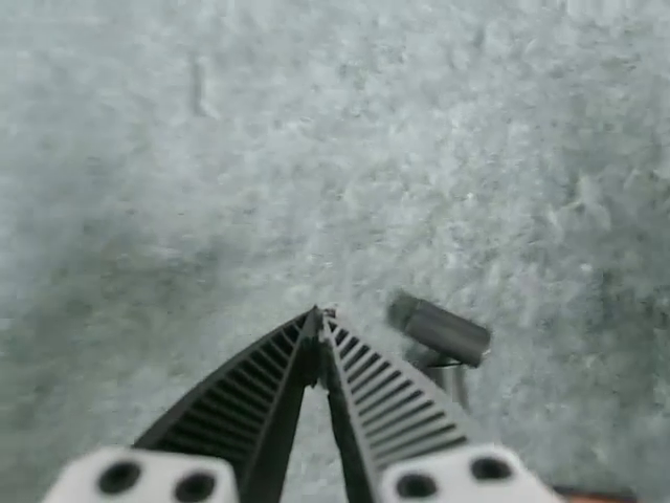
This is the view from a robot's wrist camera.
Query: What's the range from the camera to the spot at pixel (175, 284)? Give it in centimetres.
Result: It's 22.9 centimetres away.
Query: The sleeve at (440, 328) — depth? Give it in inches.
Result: It's 7.8 inches away.
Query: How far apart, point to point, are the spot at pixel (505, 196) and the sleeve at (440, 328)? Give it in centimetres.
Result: It comes to 7.1 centimetres.
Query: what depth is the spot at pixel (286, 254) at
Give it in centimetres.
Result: It's about 22.6 centimetres away.
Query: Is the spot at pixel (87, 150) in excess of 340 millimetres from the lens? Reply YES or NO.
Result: NO.
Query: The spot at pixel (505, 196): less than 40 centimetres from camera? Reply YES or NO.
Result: YES.
